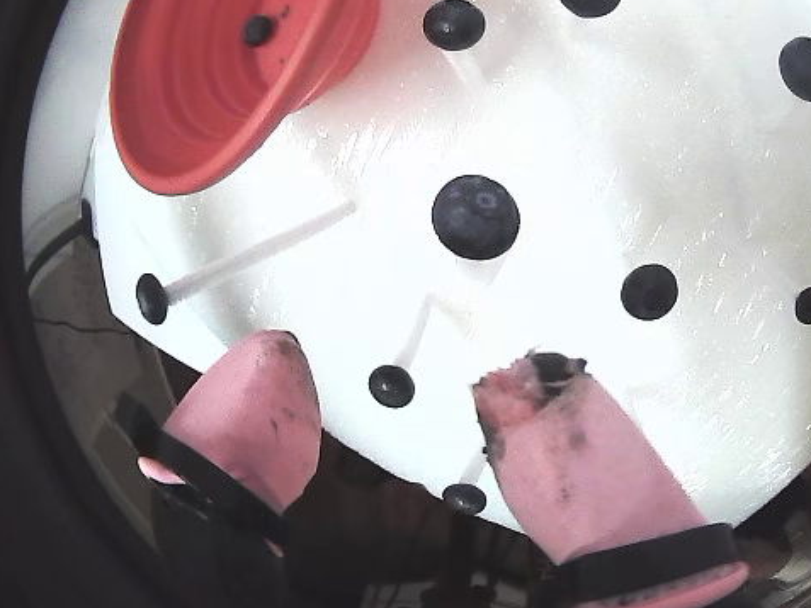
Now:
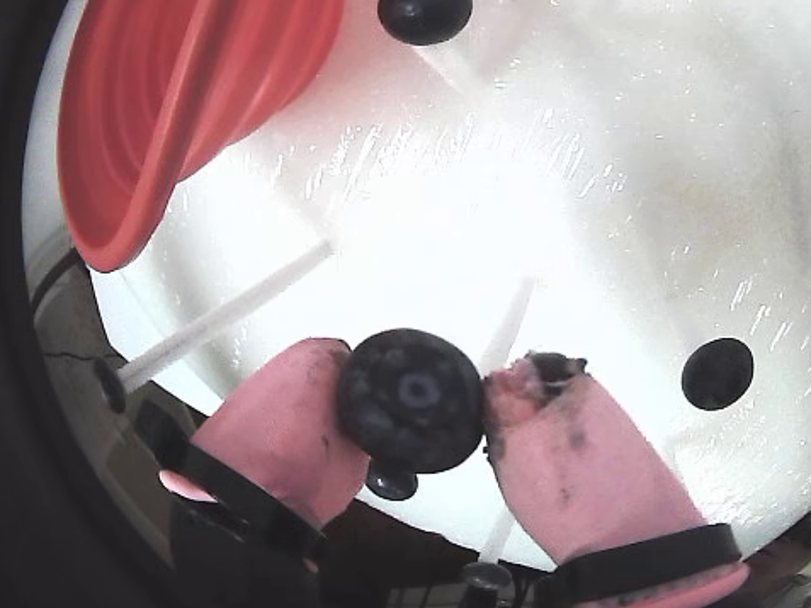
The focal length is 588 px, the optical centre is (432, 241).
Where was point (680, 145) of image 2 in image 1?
[636, 142]
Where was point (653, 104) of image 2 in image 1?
[616, 108]
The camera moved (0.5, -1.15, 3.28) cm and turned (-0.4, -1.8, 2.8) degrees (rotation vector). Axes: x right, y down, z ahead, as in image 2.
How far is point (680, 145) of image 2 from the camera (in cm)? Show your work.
Match in image 1: (636, 142)
Lens distortion: small
Without the rotation = (636, 142) rotated by (0.4, 1.8, -2.8) degrees = (652, 126)
Parallax in x = 652 - 680 = -28 px
Pixels from centre = 652 - 432 = 220 px
Depth = (focal length * move right - pixels from centre * move ahead) / parallax = (588 * 0.5 - 220 * 3.28) / (-28) = (294 - 721.6) / (-28) = -427.6 / (-28) = 15.3 cm
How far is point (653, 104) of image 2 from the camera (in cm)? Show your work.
Match in image 1: (616, 108)
Lens distortion: small
Without the rotation = (616, 108) rotated by (0.4, 1.8, -2.8) degrees = (630, 93)
Parallax in x = 630 - 653 = -23 px
Pixels from centre = 630 - 432 = 198 px
Depth = (focal length * move right - pixels from centre * move ahead) / parallax = (588 * 0.5 - 198 * 3.28) / (-23) = (294 - 649.44) / (-23) = -355.44 / (-23) = 15.5 cm
